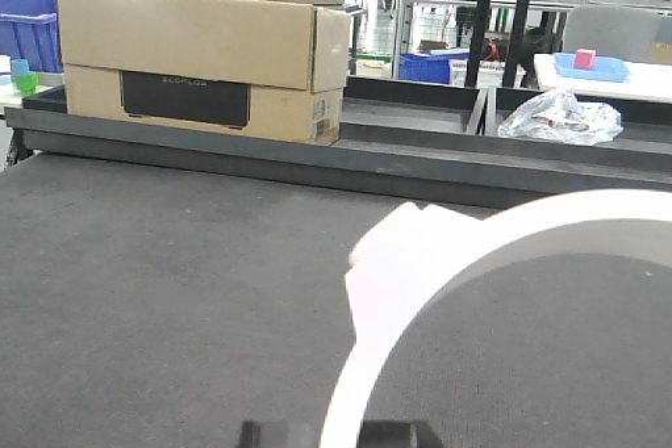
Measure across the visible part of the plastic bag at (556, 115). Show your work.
Real size ≈ 27.6 cm
Edges: (513, 111), (621, 122)
Apparent size = √((621 - 513)² + (122 - 111)²) = 109 px
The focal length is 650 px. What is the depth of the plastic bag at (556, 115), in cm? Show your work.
Depth = focal length × real size / apparent size = 650 × 27.6 / 109 = 164.6 cm
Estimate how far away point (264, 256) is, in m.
0.919
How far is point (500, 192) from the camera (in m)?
1.080
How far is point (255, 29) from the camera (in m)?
1.077
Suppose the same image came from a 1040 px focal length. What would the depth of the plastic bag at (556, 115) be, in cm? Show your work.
Depth = focal length × real size / apparent size = 1040 × 27.6 / 109 = 263.3 cm
